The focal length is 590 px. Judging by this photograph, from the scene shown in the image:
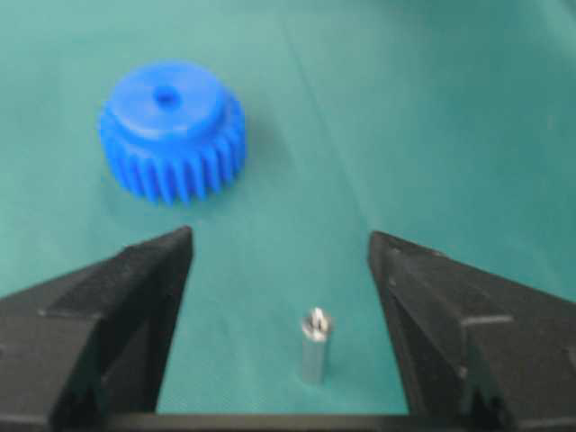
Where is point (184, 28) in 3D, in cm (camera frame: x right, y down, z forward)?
(-7.2, -14.3, 42.6)

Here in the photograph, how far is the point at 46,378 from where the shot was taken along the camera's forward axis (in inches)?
3.14

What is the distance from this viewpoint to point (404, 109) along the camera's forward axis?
14.59 inches

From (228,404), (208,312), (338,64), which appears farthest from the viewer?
(338,64)

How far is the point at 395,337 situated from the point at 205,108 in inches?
7.80

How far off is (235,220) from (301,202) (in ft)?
0.124

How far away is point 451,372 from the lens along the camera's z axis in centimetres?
11.4

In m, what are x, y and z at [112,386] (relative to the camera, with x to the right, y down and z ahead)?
(-0.035, 0.033, 0.118)

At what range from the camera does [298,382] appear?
0.846 ft

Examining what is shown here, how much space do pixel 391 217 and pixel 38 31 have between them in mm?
293

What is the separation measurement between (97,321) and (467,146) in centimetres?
29.8

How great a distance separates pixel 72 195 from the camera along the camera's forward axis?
32.6 centimetres

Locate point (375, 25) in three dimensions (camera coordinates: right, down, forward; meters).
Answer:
(0.067, -0.146, 0.429)

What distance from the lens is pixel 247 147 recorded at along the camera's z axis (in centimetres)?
35.0

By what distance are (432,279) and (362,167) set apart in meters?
0.227

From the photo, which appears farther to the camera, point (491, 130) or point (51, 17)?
point (51, 17)

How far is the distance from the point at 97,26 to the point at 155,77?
0.138 meters

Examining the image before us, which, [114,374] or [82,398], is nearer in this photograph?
[82,398]

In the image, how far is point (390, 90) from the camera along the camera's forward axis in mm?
382

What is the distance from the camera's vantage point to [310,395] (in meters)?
0.254

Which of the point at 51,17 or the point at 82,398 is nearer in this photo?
the point at 82,398

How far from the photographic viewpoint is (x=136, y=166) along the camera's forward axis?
308 mm

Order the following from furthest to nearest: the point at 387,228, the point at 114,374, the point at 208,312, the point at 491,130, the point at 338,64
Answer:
the point at 338,64
the point at 491,130
the point at 387,228
the point at 208,312
the point at 114,374
